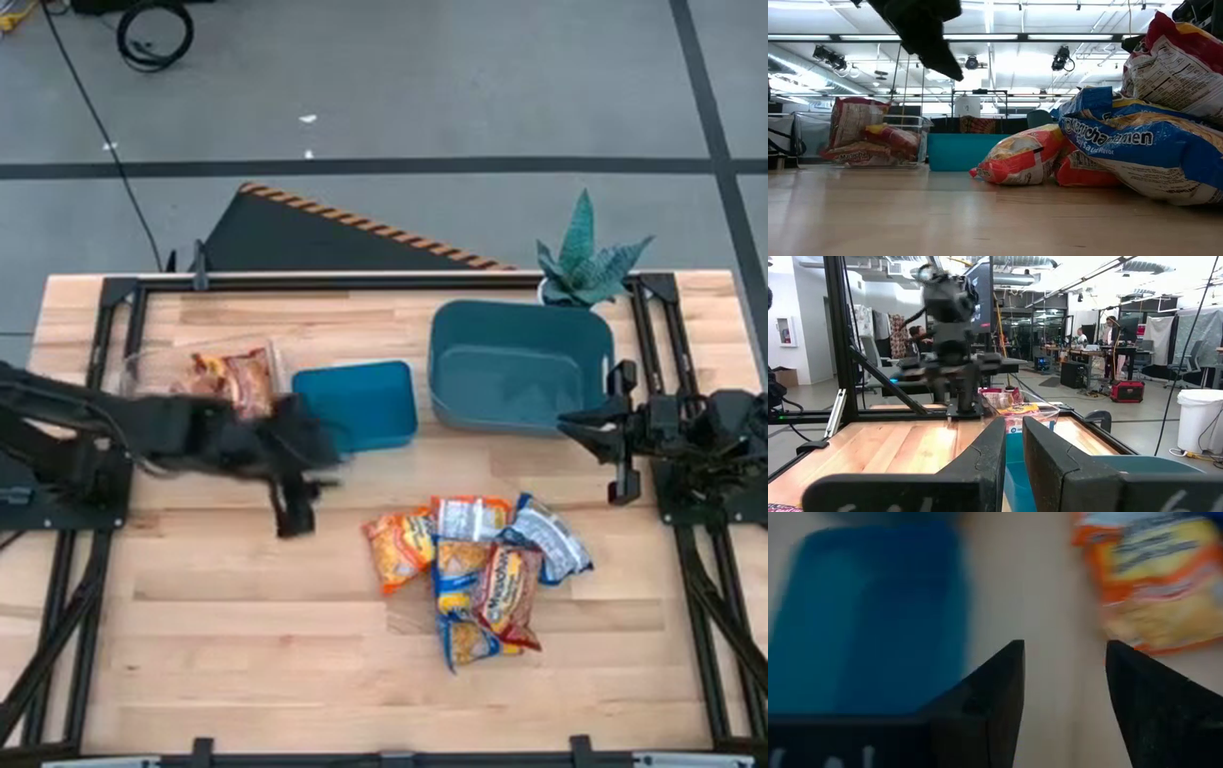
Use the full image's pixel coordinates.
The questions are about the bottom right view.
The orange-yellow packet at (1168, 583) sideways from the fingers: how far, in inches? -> 3.0 in right.
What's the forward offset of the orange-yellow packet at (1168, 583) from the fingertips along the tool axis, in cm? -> 11.4 cm.
